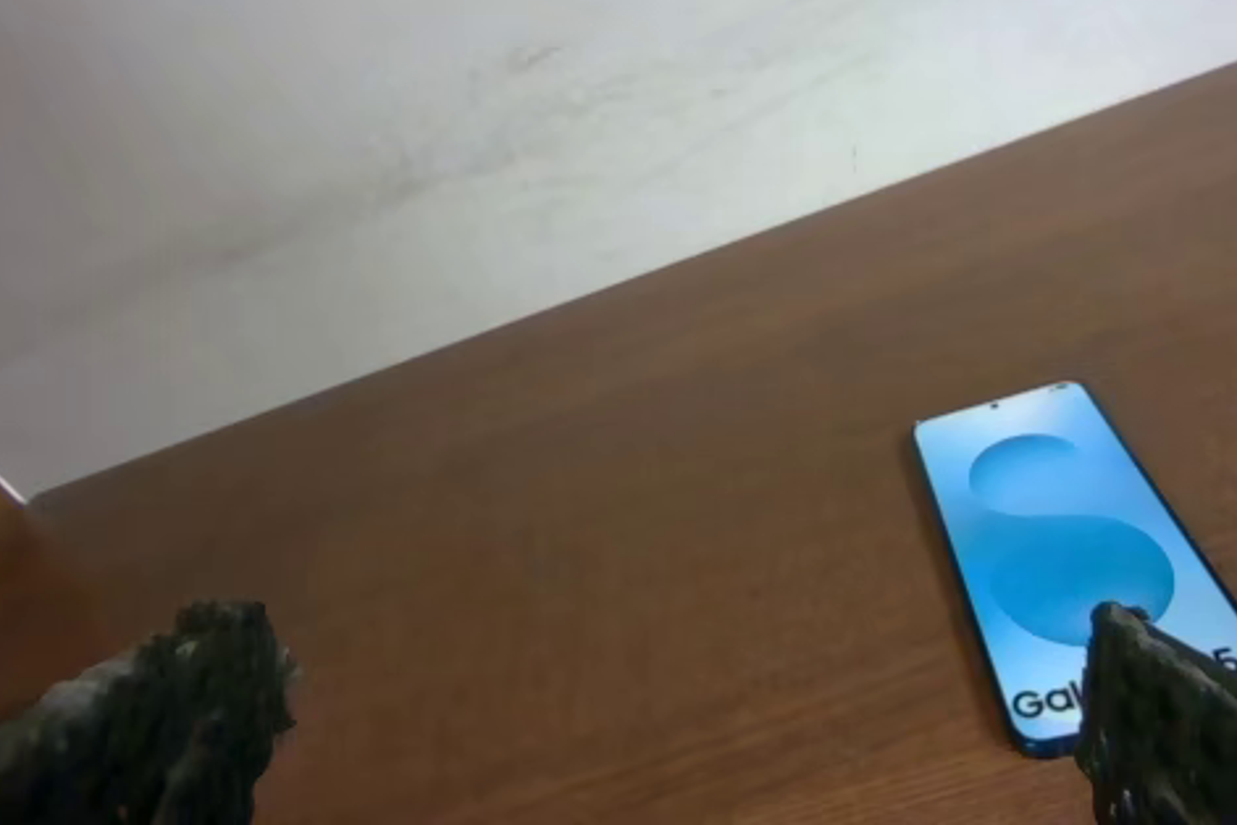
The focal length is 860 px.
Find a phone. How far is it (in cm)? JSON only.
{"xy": [1067, 537], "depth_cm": 29.7}
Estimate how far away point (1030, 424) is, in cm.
34.8
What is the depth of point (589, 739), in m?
0.301
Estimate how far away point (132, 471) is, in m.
0.658
